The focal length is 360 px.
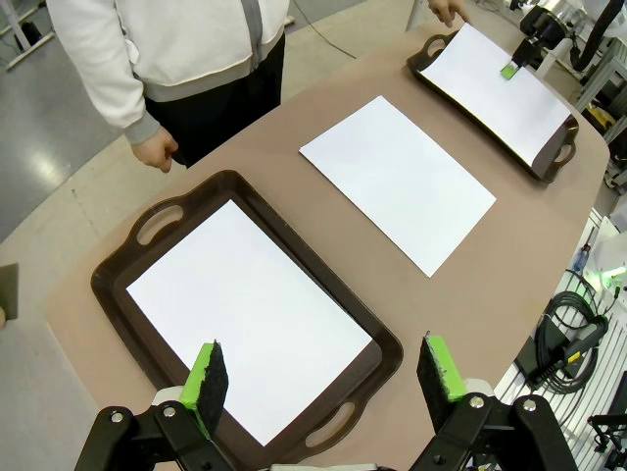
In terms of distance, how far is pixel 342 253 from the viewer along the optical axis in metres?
0.524

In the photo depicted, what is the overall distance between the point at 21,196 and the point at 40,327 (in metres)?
0.748

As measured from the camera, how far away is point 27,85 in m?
1.737

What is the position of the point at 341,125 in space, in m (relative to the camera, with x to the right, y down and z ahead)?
(0.055, -0.203, 0.612)

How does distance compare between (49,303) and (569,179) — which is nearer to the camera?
(49,303)

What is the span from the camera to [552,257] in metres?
0.550

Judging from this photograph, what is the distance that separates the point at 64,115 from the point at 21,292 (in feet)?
3.497

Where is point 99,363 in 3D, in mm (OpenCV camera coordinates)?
(-315, 186, 437)

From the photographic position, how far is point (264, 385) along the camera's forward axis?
44.2cm

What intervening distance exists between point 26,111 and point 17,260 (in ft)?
3.466

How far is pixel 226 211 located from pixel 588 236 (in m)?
0.856

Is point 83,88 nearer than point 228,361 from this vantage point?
No

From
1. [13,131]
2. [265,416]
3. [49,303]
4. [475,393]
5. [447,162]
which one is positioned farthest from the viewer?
[13,131]

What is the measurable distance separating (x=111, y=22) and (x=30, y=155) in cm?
174.7

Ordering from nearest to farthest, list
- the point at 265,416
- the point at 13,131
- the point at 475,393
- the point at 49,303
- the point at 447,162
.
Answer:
the point at 475,393, the point at 265,416, the point at 49,303, the point at 447,162, the point at 13,131

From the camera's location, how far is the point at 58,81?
1.755m

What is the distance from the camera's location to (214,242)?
1.675 feet

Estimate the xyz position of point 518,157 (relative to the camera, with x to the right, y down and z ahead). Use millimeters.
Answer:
(402, -156, 590)

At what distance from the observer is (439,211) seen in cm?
56.3

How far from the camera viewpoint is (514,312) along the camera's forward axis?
0.508 meters

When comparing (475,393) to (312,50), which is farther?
(312,50)

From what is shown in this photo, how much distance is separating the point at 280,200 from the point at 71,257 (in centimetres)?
134.8

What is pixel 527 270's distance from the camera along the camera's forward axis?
53.7 cm
